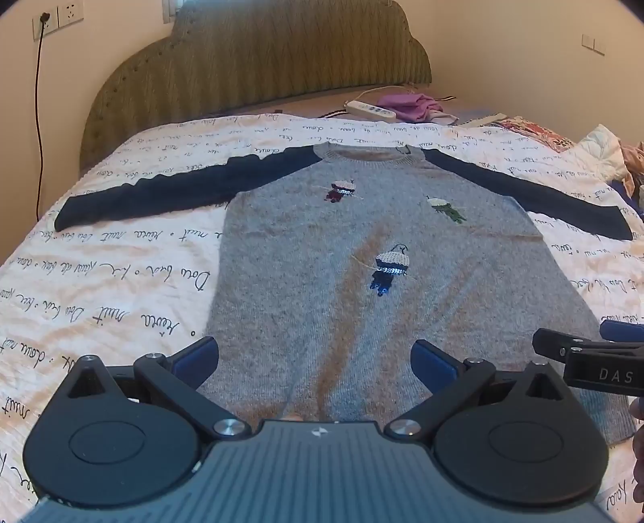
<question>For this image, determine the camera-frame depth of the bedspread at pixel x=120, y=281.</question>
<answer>27.6 cm</answer>
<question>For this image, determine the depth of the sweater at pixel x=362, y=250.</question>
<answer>30.4 cm</answer>
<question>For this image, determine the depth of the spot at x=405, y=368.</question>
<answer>20.9 cm</answer>
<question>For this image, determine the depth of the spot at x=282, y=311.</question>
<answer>25.4 cm</answer>
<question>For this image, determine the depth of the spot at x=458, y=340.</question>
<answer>22.0 cm</answer>
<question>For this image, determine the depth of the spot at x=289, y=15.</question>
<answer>84.0 cm</answer>
